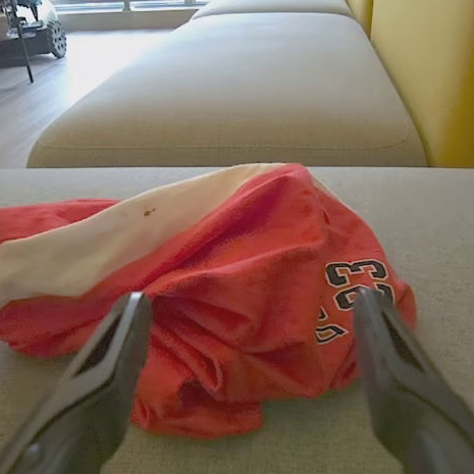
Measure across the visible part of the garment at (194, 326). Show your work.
Physical size ≈ 11.8 cm
Edges: (169, 185), (214, 438)
Size in pixels = √((214 − 169)² + (438 − 185)²) = 257 px
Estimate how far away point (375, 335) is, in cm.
9.4
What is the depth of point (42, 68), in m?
2.791
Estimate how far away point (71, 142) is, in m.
0.715
